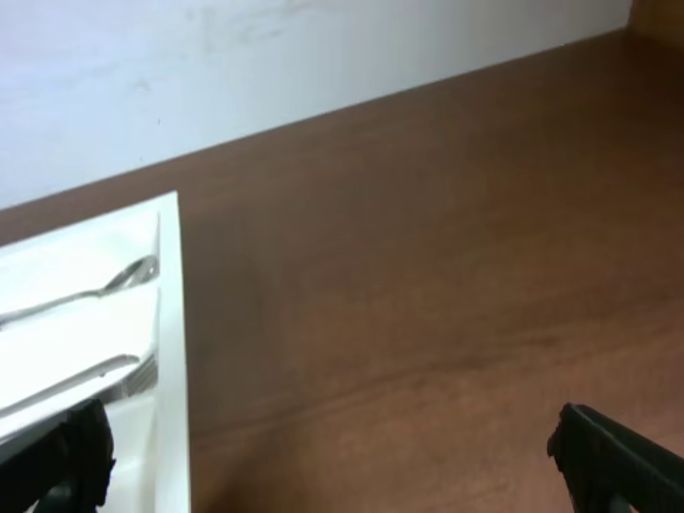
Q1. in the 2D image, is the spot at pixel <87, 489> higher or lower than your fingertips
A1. Lower.

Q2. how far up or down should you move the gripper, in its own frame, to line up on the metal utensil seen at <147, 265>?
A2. Down 4.3 inches.

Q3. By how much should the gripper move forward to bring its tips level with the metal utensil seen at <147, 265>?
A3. 11.7 inches.

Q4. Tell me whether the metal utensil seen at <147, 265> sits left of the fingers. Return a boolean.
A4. True

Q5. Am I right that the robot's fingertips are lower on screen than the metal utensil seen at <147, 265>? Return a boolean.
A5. True.

